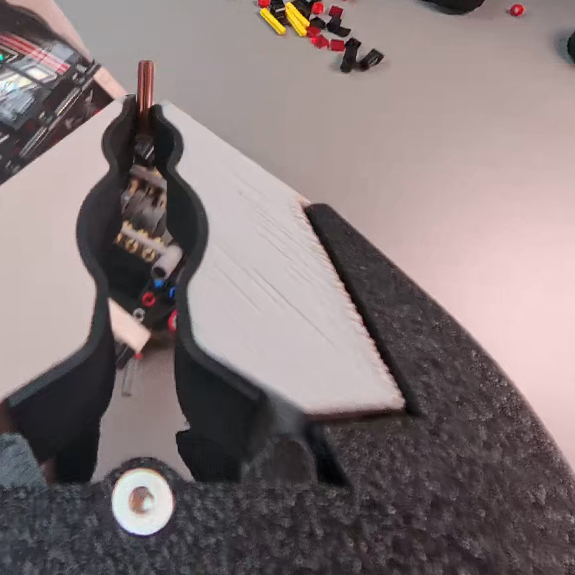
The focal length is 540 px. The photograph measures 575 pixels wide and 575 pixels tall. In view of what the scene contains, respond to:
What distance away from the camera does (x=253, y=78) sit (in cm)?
30.9

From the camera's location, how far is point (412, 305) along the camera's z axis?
8.7 centimetres

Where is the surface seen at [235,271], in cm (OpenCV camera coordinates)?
(-0.8, -0.3, 8.5)

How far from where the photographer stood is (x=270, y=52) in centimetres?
32.0

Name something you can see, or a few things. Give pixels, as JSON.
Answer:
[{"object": "thin brown axle rod", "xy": [144, 88]}]

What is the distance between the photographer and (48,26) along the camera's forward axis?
196mm

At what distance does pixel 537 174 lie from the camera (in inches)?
12.99

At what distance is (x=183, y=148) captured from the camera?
0.106m

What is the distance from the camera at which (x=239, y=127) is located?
29.3 cm

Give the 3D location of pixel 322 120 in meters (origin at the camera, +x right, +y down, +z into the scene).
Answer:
(0.019, -0.098, 0.309)

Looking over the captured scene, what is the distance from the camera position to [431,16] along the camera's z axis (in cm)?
36.6
